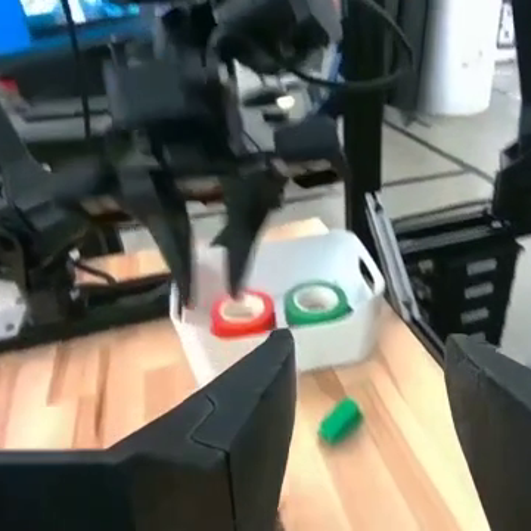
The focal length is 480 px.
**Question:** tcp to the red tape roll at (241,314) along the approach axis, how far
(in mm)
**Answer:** Approx. 327 mm.

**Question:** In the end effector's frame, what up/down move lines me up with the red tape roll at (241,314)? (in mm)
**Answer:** It's 145 mm down in the gripper's frame.

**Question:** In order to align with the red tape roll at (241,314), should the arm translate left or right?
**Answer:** From what I can see, left.

